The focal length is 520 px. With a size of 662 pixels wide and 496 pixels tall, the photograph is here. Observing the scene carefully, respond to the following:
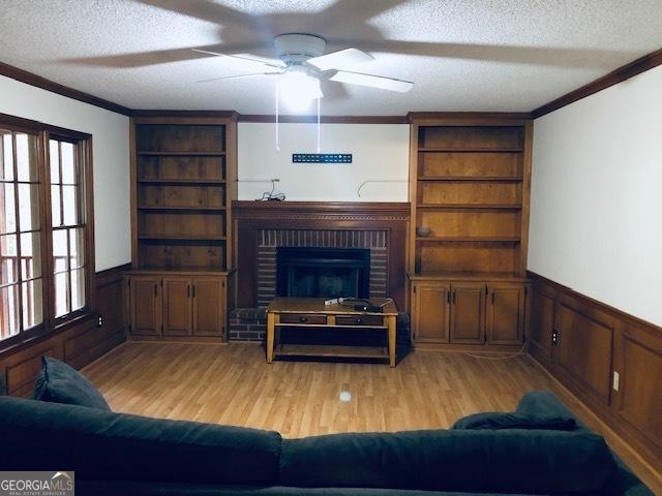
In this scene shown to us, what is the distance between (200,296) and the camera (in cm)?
534

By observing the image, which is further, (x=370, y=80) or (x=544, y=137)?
(x=544, y=137)

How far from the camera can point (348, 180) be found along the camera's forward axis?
18.4ft

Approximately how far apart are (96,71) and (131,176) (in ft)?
6.43

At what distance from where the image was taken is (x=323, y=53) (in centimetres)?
296

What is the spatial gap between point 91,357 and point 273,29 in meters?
3.48

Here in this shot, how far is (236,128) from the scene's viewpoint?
5539mm

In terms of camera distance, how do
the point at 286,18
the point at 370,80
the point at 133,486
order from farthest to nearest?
the point at 370,80 → the point at 286,18 → the point at 133,486

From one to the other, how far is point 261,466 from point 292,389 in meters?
2.73

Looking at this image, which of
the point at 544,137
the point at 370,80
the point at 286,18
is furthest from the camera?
the point at 544,137

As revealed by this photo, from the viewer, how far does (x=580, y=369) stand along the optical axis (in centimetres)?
401

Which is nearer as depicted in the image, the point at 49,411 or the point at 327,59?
the point at 49,411

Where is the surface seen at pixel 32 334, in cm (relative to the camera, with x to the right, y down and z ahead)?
(-223, 64, 388)

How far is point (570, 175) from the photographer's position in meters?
4.29

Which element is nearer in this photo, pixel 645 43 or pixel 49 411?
pixel 49 411

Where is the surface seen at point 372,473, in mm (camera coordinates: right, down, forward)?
(120, 648, 1490)

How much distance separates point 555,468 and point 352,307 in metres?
3.26

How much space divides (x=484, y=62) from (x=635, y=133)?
106 centimetres

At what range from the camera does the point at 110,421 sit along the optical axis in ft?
5.05

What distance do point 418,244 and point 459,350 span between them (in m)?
1.19

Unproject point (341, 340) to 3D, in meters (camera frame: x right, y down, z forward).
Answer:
(0.11, 0.94, 5.28)

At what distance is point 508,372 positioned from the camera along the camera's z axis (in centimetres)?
466

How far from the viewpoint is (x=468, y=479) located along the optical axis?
4.88 feet
